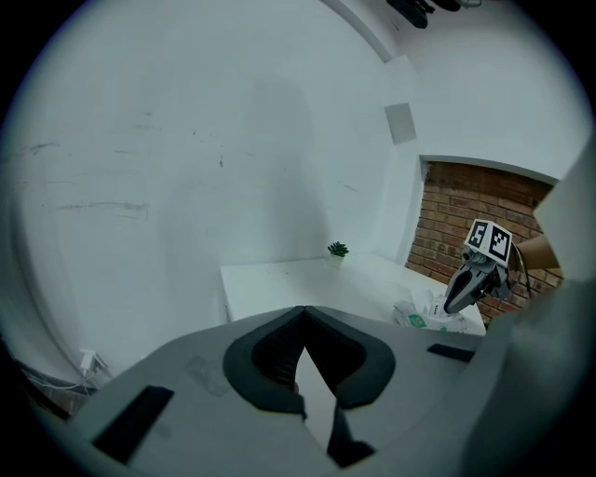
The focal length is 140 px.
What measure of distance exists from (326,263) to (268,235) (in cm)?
23.7

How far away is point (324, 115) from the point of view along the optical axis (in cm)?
37.8

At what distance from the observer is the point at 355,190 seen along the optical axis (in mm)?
553

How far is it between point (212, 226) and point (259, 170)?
17.9 cm

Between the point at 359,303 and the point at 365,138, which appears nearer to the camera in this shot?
the point at 359,303

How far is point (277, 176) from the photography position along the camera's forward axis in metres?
0.358

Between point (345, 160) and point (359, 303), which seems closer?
point (359, 303)

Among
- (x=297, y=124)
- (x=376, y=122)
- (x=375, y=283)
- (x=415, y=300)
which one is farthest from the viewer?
(x=376, y=122)

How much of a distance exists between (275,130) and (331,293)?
0.440m

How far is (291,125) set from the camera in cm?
33.3

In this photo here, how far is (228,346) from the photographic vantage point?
0.158 feet

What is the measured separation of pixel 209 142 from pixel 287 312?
1.177 feet

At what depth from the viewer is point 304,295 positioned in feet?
0.956

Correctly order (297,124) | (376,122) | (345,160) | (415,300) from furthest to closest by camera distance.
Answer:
1. (376,122)
2. (345,160)
3. (297,124)
4. (415,300)

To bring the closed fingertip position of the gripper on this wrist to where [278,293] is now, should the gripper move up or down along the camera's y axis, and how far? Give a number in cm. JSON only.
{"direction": "down", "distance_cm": 6.0}

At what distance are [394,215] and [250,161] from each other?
2.491 ft

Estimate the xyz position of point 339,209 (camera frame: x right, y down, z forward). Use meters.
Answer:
(0.153, -0.117, 0.527)

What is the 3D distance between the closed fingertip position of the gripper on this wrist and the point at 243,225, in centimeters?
28.9

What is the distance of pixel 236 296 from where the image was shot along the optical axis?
0.788ft

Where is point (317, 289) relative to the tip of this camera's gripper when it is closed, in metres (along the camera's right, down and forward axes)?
(0.033, 0.067, 0.214)

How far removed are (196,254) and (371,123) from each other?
0.859 m

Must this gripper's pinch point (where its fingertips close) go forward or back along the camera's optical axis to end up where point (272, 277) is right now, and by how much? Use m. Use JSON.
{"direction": "forward", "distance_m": 0.229}

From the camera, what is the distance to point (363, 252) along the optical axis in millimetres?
723

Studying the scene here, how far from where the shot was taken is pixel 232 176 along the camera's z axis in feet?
0.962

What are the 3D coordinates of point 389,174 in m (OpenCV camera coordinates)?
(0.524, -0.378, 0.699)

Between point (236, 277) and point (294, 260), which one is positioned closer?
point (236, 277)

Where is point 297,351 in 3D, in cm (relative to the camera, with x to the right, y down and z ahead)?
(-0.2, 7.8, 8.2)
